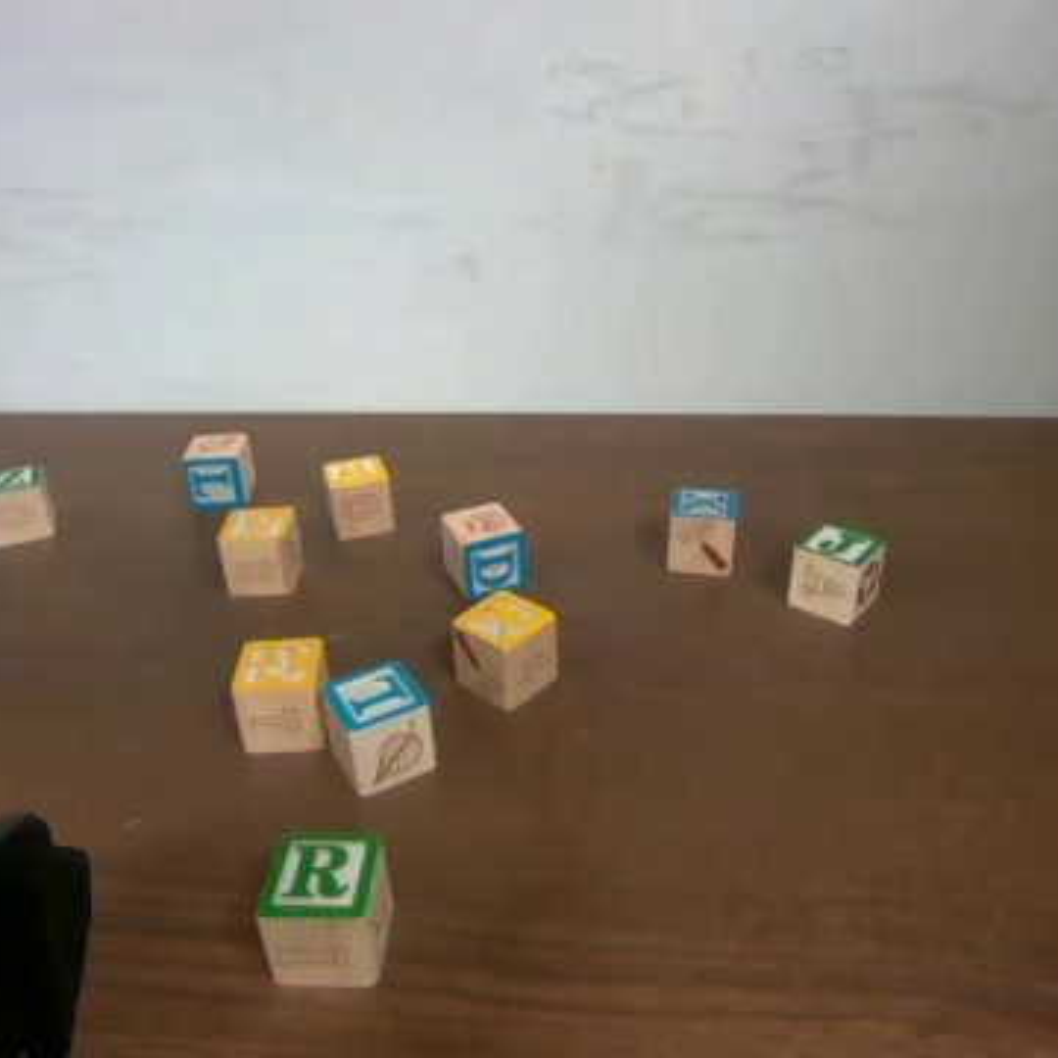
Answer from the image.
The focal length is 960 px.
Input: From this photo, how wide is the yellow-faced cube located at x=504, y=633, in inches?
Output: Looks like 1.6in.
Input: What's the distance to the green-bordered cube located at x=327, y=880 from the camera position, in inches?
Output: It's roughly 10.5in from the lens.
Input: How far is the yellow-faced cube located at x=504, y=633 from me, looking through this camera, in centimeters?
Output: Maybe 36.8cm.
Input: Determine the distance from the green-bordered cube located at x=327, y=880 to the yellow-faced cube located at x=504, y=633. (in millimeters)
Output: My estimate is 126mm.
